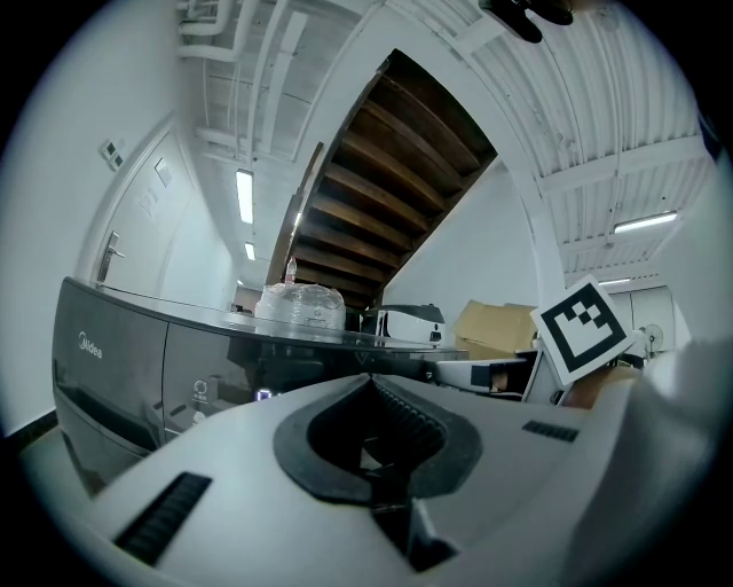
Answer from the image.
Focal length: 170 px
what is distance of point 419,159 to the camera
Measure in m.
1.20 m
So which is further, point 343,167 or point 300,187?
point 300,187
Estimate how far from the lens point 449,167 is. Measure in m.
1.28 m
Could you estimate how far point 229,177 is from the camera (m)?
1.72 m
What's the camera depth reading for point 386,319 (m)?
1.32 m
